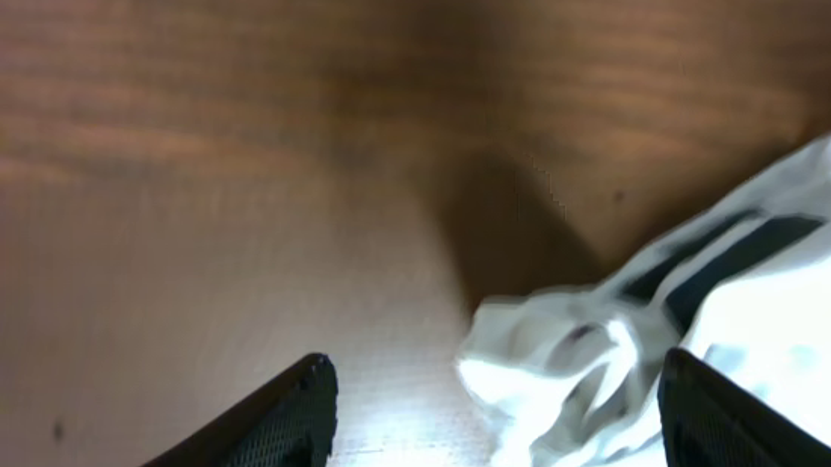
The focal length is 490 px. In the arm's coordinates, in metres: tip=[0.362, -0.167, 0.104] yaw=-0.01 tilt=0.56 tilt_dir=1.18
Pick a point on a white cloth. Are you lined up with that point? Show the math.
White cloth: at (797, 286)
Spot straight below the gripper: (422, 299)
Error right in the picture ≈ 0.120 m
Error up in the picture ≈ 0.011 m
Picture right, in the arm's axes = (cos(yaw), sin(yaw)) = (cos(-0.01), sin(-0.01)) = (1.000, -0.010)
Picture up, in the arm's axes = (-sin(yaw), cos(yaw)) = (0.010, 1.000)
Move = error right × picture right + error up × picture up = 0.120 × (1.000, -0.010) + 0.011 × (0.010, 1.000) = (0.120, 0.010) m
Target = tip + move = (0.362, -0.167) + (0.120, 0.010) = (0.482, -0.157) m
Distance to move = √(0.120² + 0.010²) = 0.120 m
Lined up (within 0.02 m)? 0.120 ≥ 0.02, so no
